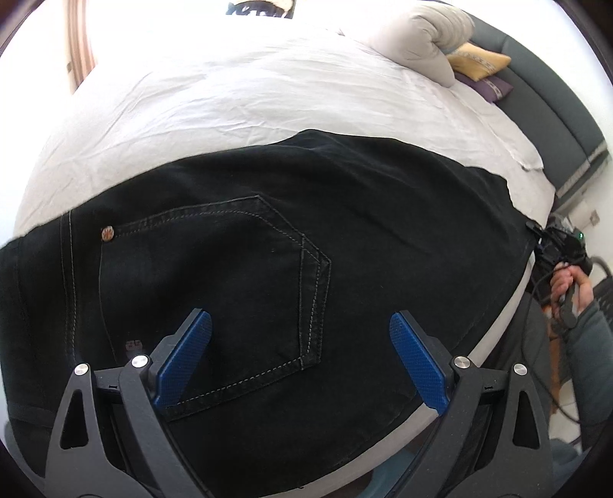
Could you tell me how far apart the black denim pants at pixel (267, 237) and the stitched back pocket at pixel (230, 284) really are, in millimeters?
40 mm.

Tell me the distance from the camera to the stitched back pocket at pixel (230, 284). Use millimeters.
140 mm.

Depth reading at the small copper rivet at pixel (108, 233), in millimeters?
121 mm.

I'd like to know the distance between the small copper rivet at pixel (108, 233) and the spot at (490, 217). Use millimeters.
439 mm.

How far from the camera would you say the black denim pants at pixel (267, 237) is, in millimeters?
157 mm.

